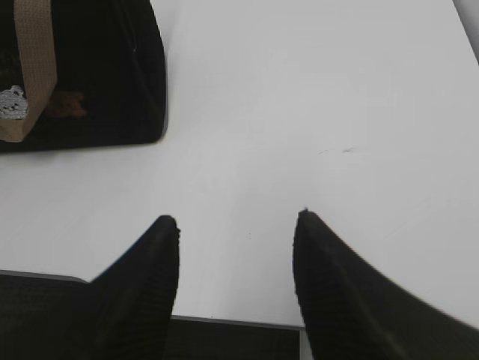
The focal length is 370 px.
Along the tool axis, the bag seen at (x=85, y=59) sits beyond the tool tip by 224 mm.
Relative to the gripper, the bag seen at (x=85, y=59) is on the left.
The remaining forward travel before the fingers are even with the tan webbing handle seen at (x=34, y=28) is 197 mm.
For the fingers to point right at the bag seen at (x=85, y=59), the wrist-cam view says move up.
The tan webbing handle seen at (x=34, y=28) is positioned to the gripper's left.
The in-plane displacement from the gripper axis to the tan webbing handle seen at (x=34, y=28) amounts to 147 mm left and 53 mm up.
